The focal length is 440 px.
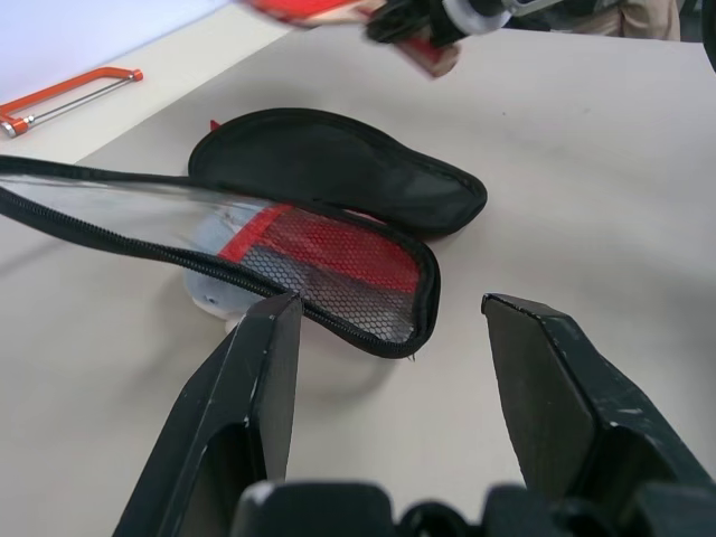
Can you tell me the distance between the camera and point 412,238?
306 mm

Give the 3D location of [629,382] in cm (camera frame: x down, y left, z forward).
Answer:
(1.7, -4.0, 6.5)

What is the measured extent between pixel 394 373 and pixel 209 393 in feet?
0.634

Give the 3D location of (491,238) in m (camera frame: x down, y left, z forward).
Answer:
(-0.023, -0.098, 0.322)

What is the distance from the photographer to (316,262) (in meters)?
0.269

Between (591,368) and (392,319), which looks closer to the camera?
(591,368)

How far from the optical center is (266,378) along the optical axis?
66mm

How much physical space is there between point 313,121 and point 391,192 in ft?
0.494

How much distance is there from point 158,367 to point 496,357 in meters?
0.225

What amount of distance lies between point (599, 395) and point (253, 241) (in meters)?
0.228

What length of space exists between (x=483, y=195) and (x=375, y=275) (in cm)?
13.1

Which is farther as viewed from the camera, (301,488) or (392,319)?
(392,319)

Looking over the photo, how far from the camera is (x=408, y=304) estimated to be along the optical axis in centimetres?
26.2

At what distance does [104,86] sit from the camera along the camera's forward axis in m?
0.579

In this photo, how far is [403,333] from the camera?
24.4cm

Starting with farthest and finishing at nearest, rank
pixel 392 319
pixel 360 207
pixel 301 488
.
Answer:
pixel 360 207 → pixel 392 319 → pixel 301 488

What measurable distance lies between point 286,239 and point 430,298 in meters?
0.095

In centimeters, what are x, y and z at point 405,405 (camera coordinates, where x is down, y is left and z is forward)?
(7.2, -2.6, 23.5)

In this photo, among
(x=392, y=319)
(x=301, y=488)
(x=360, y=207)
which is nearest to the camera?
(x=301, y=488)

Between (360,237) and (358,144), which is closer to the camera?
(360,237)

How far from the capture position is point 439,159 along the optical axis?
40.6 centimetres

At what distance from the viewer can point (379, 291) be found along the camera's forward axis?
26.6 cm

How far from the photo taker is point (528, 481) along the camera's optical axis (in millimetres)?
76
